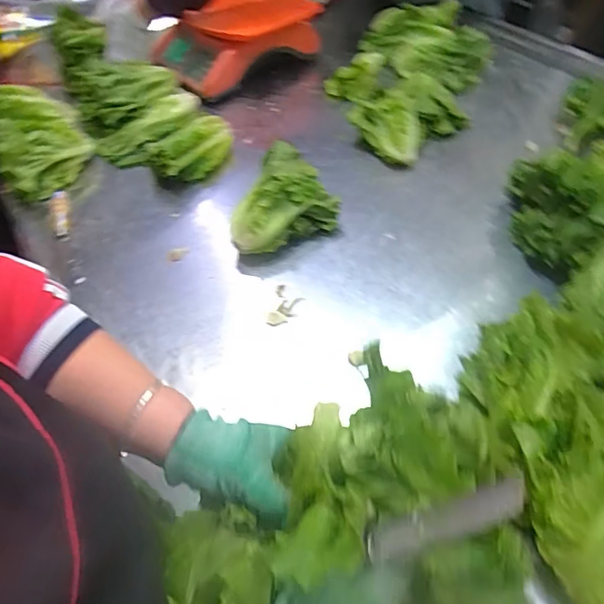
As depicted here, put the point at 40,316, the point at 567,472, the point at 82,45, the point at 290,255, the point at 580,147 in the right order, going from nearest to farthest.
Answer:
1. the point at 40,316
2. the point at 567,472
3. the point at 290,255
4. the point at 580,147
5. the point at 82,45

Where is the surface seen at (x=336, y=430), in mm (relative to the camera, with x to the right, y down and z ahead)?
(24, 91, 357)

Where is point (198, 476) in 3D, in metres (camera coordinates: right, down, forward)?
(-0.076, 0.124, 0.355)

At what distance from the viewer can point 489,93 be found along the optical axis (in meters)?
0.898

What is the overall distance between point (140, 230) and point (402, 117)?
0.455m

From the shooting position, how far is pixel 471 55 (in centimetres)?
89.8

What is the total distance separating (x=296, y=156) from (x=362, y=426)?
44.2 cm

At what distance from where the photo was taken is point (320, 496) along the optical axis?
12.72 inches

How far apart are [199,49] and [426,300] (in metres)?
0.690

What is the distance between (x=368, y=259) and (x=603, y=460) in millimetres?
348

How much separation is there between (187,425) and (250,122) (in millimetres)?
687

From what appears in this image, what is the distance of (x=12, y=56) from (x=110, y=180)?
0.555m

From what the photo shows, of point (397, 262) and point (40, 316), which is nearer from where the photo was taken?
point (40, 316)

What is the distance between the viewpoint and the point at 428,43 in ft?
3.125

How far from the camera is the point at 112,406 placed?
353mm

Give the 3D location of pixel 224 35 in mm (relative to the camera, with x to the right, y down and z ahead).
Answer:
(-153, -524, 878)

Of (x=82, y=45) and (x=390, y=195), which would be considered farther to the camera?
(x=82, y=45)

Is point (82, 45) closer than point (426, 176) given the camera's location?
No

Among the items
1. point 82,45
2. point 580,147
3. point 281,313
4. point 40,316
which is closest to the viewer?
point 40,316

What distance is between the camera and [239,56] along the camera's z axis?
37.33 inches

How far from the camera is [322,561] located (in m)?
0.287

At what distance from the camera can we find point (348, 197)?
74.2 centimetres

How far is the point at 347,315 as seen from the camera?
24.31 inches
